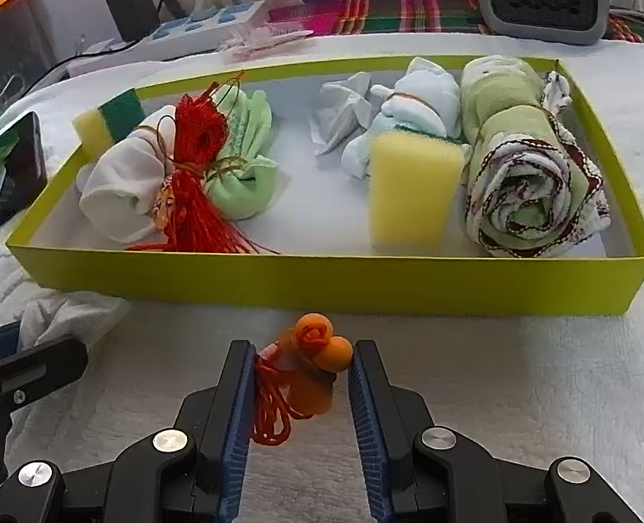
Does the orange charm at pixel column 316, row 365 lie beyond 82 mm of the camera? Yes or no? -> yes
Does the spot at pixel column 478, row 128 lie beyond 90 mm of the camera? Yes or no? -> yes
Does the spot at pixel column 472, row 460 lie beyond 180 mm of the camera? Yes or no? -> no
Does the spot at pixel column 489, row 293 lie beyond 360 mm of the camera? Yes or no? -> no
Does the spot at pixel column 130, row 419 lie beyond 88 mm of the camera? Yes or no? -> yes
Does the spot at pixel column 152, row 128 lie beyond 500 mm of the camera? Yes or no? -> no
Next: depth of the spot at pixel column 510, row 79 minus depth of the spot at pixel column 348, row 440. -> 40 mm
